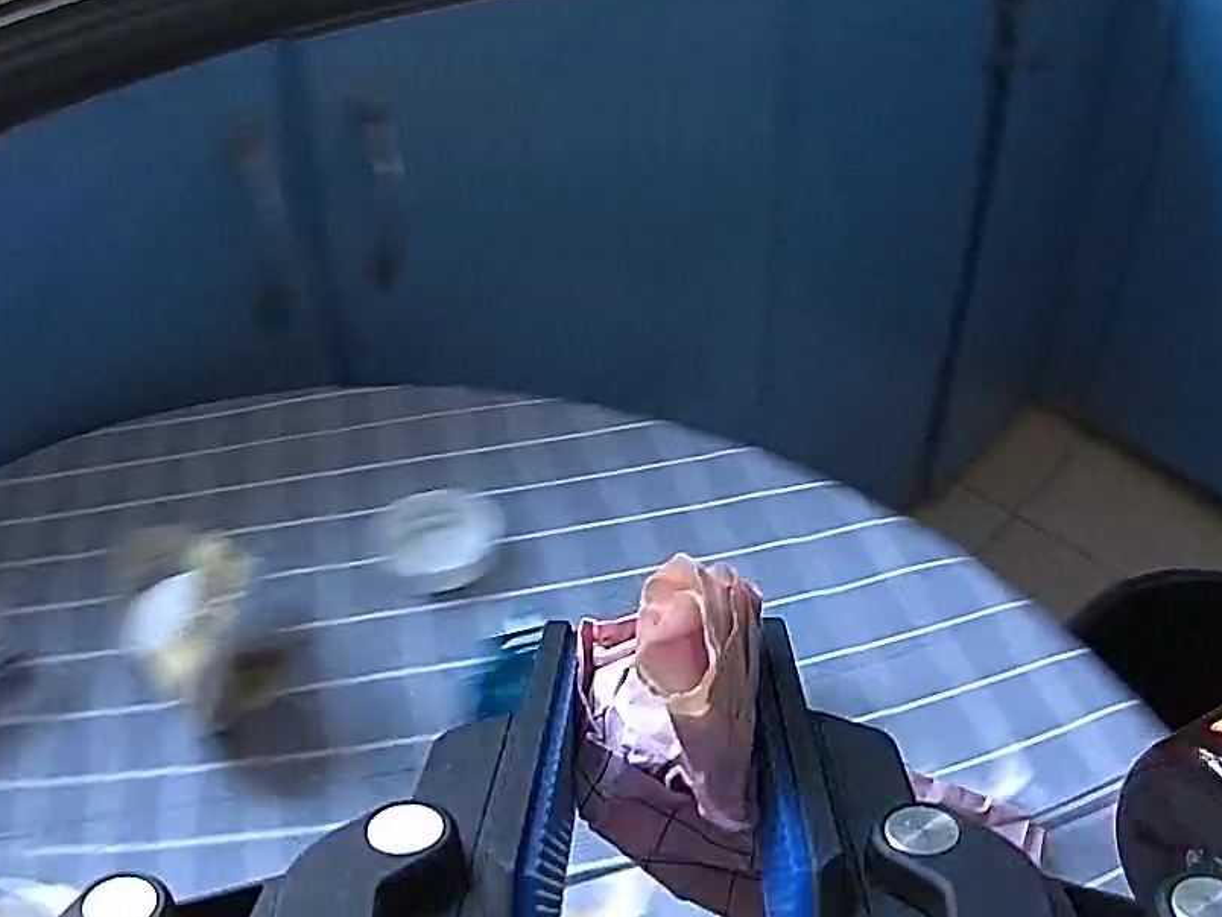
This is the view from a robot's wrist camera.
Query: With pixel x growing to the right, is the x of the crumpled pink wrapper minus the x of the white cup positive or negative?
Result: positive
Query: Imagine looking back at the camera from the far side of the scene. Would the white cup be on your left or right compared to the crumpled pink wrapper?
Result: right
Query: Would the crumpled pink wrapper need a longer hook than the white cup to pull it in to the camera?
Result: no
